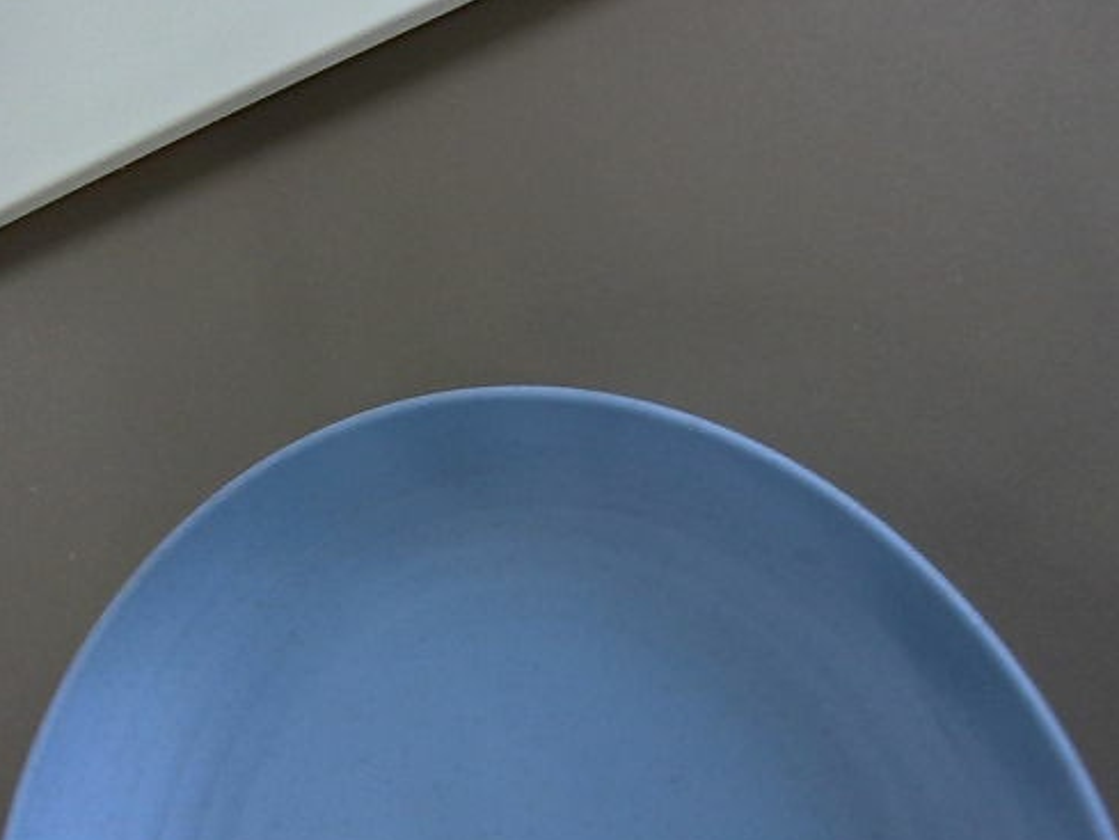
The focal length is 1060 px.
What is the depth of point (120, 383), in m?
0.282
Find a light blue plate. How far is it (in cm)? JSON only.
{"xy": [495, 635], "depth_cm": 22.9}
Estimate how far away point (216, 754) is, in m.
0.236
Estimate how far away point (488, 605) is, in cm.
23.0
